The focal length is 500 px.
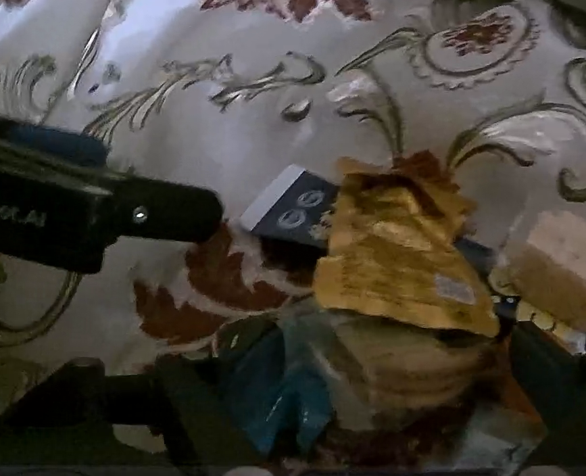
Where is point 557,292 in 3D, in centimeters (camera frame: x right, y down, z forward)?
(9.6, 2.1, 16.6)

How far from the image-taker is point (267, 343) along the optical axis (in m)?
0.121

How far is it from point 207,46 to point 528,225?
0.210 metres

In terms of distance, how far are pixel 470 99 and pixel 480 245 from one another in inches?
2.57

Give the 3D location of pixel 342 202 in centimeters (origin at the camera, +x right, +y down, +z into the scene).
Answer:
(2.1, -1.5, 21.3)

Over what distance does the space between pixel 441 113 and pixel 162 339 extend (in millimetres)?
155

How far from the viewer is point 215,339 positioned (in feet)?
0.632

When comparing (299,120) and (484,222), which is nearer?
(484,222)

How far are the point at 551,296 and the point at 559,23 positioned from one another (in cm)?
17.0

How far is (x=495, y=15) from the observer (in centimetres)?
23.3

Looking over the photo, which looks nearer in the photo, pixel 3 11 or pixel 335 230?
pixel 335 230

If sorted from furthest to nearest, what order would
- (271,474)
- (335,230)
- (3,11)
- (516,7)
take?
(3,11), (516,7), (335,230), (271,474)

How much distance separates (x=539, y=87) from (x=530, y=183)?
0.044m

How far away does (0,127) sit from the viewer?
0.193 m

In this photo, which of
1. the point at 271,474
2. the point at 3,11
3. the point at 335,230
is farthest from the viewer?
the point at 3,11

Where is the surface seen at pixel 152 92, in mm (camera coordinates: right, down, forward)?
(-83, -80, 273)

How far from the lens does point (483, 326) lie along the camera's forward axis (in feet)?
0.497

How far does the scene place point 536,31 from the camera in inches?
8.47

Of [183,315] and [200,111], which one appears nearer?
[183,315]

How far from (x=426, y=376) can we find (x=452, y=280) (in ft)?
0.134

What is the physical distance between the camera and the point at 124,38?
0.283 meters

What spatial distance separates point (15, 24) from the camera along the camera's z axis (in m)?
0.277

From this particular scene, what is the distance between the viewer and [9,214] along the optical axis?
0.107m
